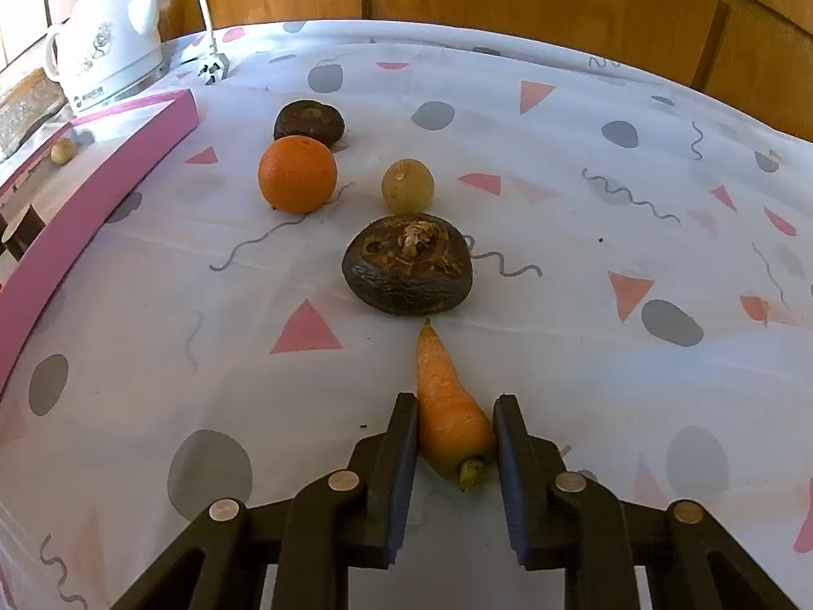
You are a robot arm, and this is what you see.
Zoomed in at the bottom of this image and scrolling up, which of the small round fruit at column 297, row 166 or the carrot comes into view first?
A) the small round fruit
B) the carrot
B
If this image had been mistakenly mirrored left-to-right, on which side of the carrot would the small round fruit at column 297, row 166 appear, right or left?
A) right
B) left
A
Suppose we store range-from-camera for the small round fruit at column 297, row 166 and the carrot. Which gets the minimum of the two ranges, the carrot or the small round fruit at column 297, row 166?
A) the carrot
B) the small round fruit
A
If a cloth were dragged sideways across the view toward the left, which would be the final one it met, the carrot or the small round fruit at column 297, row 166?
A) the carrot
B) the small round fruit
B
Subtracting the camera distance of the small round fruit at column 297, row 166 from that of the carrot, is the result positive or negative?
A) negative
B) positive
A
